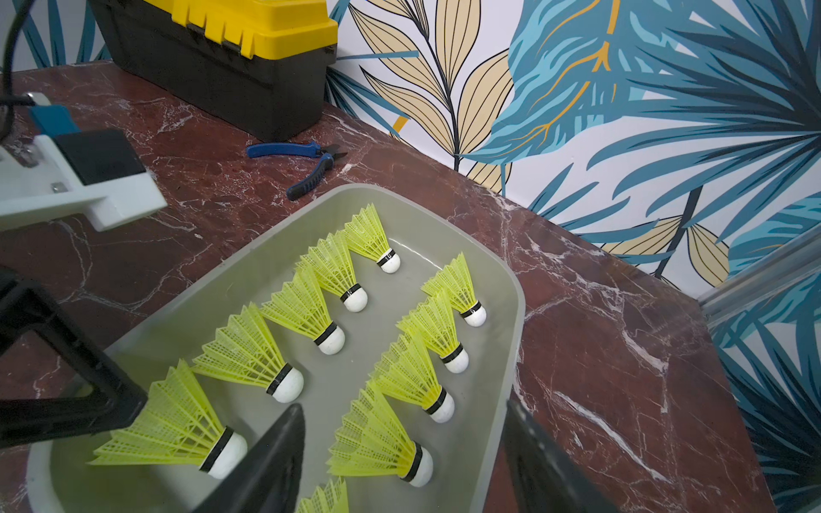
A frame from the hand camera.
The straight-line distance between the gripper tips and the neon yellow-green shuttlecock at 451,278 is 23.8 cm.
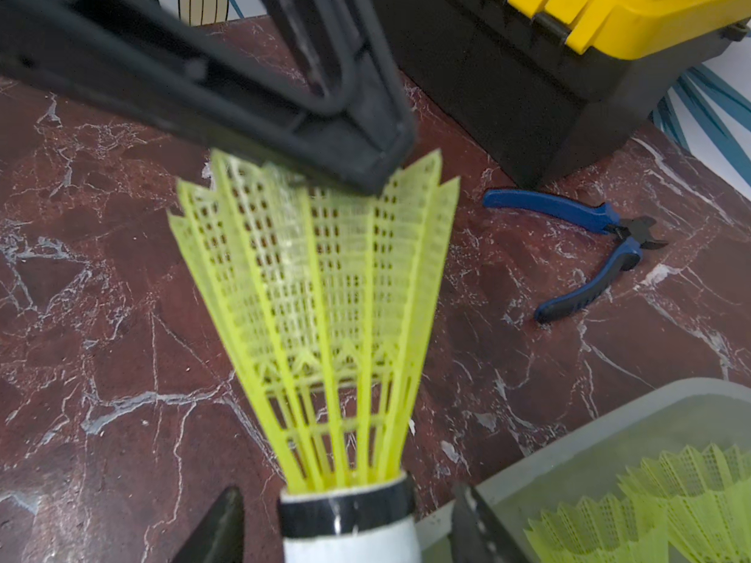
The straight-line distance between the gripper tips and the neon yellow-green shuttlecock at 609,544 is 17.2 cm.
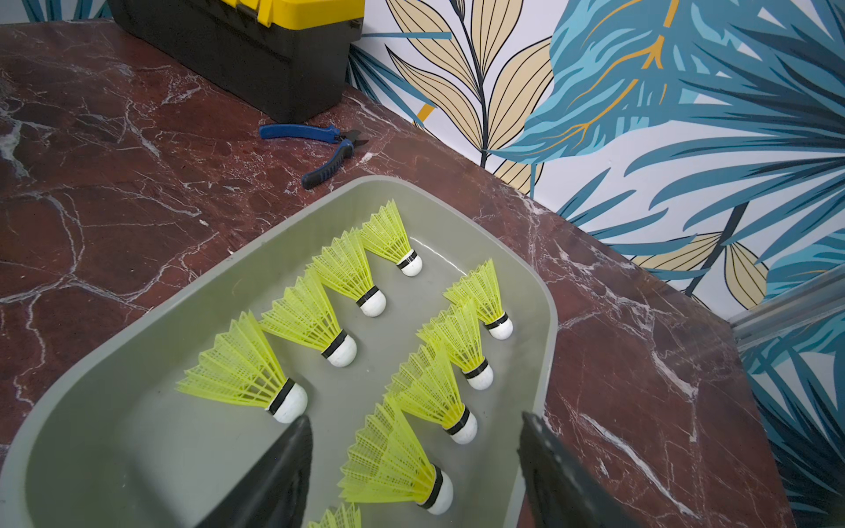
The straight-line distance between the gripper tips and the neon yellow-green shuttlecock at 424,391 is 14.1 cm.
